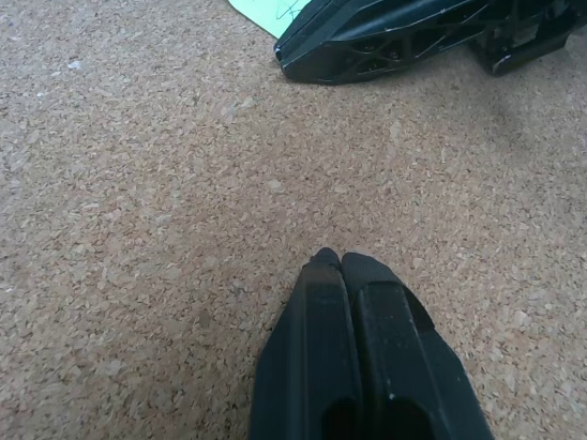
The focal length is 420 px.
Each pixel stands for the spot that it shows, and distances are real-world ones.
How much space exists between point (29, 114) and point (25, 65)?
0.083ft

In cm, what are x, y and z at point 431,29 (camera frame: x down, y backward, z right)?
(-6.1, -13.5, 4.4)

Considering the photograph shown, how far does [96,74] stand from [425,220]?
0.118 m

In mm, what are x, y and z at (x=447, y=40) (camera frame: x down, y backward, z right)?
(-61, -141, 52)

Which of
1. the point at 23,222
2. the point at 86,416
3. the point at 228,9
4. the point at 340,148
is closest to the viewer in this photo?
the point at 86,416

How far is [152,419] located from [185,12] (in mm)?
150

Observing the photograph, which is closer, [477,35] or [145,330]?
[145,330]

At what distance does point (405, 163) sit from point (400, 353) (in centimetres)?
7.9

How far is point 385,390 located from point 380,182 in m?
0.077

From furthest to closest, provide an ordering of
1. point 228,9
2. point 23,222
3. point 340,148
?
point 228,9 → point 340,148 → point 23,222

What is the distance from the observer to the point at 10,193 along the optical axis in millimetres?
114

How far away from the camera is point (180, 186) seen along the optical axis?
0.119m

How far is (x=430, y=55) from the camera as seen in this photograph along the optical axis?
0.144 meters

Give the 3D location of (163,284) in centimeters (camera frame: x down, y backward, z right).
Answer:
(1.6, -10.2, -3.1)

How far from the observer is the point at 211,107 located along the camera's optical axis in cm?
13.9

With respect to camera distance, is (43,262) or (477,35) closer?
(43,262)

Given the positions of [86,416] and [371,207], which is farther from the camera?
[371,207]

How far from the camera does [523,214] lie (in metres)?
0.121

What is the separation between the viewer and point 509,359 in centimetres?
9.6

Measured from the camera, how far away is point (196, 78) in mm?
147

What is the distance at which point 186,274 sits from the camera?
4.09 inches

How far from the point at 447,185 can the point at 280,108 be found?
0.059m

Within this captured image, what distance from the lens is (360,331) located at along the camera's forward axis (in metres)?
0.068
